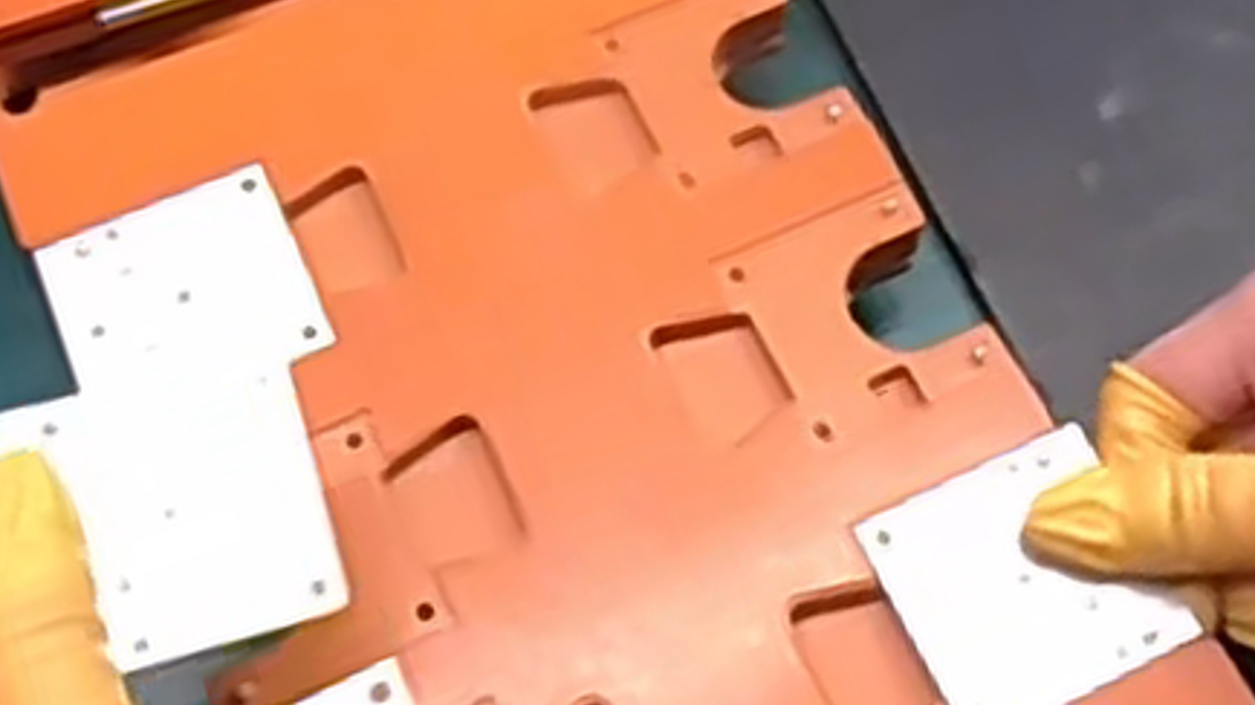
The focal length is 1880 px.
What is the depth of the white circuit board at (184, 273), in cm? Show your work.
Opposite edges: (61, 344), (301, 252)
Physical size ≈ 5.0 cm
Size in the image = √((301 − 61)² + (344 − 252)²) = 257 px
Distance = focal length × physical size ÷ size in the image = 1880 × 5.0 ÷ 257 = 36.6 cm
